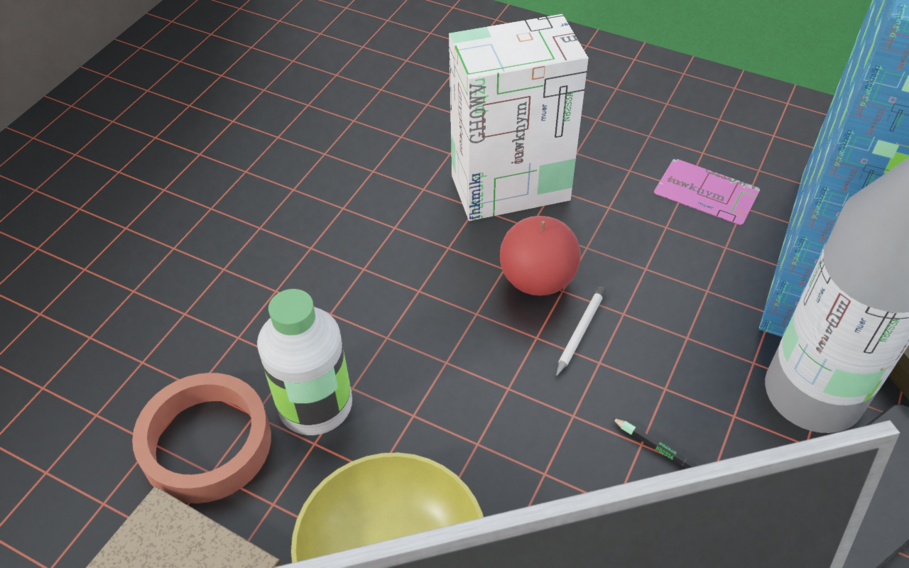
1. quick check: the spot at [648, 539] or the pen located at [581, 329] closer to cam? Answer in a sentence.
That's the spot at [648, 539].
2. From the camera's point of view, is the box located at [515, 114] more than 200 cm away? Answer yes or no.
no
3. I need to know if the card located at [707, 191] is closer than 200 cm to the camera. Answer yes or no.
yes
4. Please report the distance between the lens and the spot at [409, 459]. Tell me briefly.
Maybe 63.0 cm.
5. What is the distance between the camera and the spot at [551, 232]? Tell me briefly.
Around 72.9 cm.
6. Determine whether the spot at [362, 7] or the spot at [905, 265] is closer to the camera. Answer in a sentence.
The spot at [905, 265] is the nearer one.
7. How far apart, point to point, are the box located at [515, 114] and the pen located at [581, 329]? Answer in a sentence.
They're about 18.4 cm apart.
